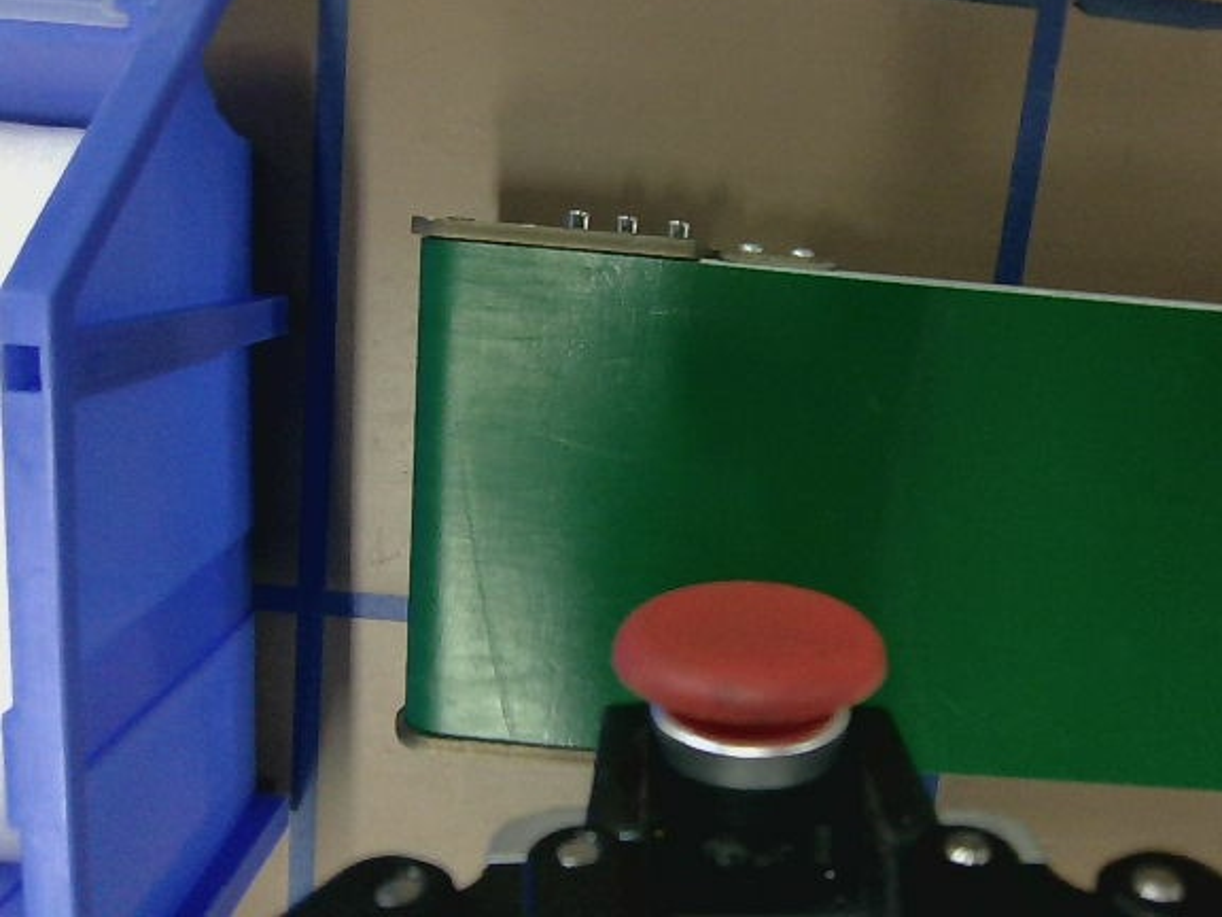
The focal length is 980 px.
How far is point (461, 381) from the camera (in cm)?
28.3
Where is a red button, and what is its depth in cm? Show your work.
Location: (752, 661)
Endpoints: (614, 662), (885, 662)
Size in pixels = 885 - 614 = 271 px
True size ≈ 4.1 cm
Distance = focal length · true size / size in pixels = 980 · 4.1 / 271 = 14.8 cm
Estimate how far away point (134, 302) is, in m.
0.254
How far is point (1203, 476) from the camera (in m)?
0.294
